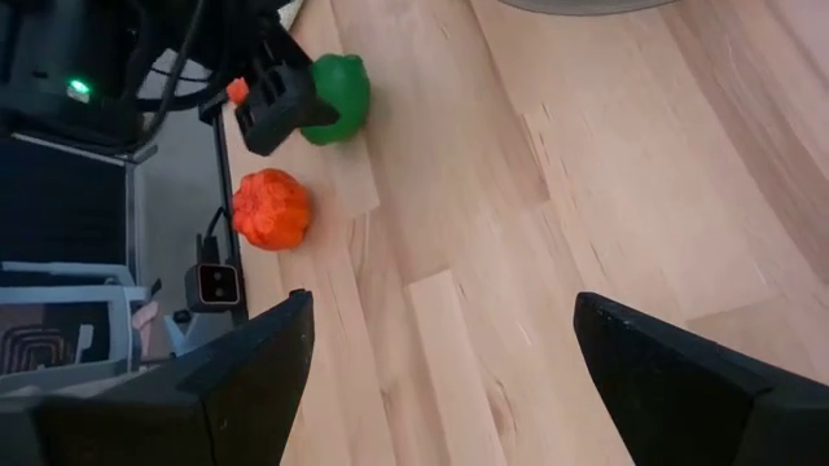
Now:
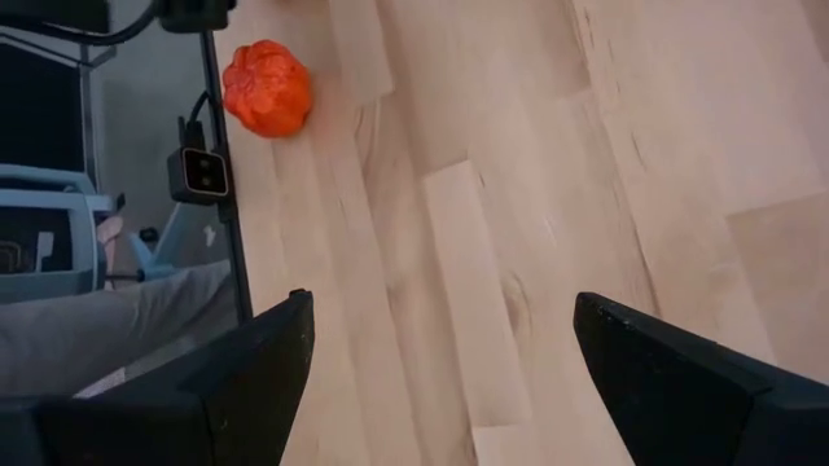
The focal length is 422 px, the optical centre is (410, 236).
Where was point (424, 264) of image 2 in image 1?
[414, 368]
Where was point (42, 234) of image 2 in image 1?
[83, 327]
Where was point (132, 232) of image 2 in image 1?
[167, 315]
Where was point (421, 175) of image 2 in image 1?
[407, 282]
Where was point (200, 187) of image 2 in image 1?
[213, 298]
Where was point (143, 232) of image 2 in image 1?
[176, 314]
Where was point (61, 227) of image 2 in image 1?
[101, 319]
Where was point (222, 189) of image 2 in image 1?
[233, 298]
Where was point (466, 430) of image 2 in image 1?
out of view
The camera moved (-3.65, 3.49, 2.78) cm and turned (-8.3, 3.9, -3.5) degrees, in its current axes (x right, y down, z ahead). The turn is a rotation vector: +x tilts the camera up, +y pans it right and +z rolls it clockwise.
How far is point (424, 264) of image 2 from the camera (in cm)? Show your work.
Match in image 1: (414, 368)
Lens distortion: small
Corrected for the turn = (414, 368) rotated by (8.3, -3.9, 3.5) degrees = (380, 303)
Parallax in x = 380 - 424 = -44 px
Pixels from centre = 380 - 410 = -30 px
Depth = (focal length · move right - pixels from centre · move ahead) / parallax = (422 · (-3.65) - (-30) · 2.78) / (-44) = (-1540.3 - (-83.4)) / (-44) = -1456.9 / (-44) = 33.1 cm
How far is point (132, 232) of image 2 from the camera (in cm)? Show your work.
Match in image 1: (167, 315)
Lens distortion: small
Corrected for the turn = (167, 315) rotated by (8.3, -3.9, 3.5) degrees = (128, 239)
Parallax in y = 239 - 232 = 7 px, too small to triangulate
Depth by eye ≈ 185.1 cm
